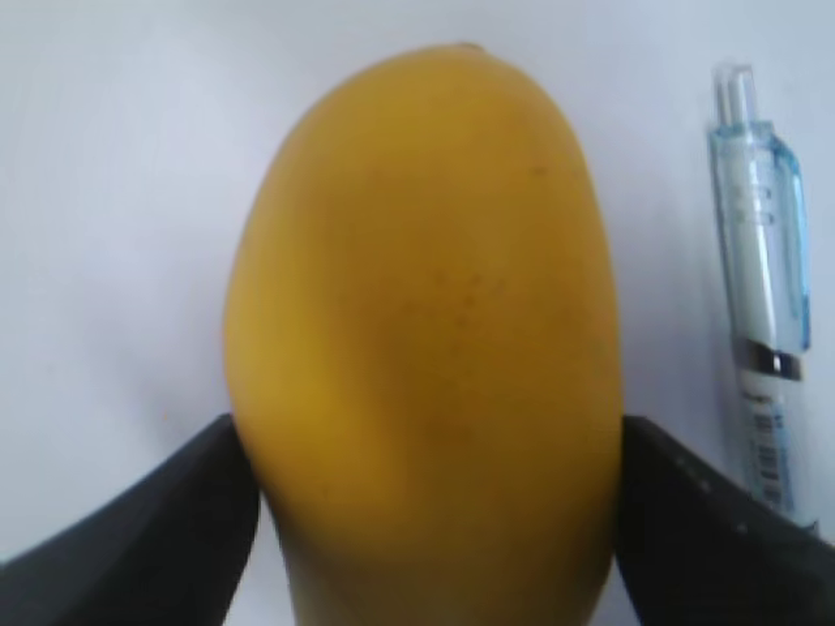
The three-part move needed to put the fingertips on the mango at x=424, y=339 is 0.2 cm to the left, 4.1 cm up and 2.6 cm back.
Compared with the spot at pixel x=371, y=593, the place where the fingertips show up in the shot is higher.
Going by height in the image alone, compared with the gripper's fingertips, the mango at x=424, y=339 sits higher.
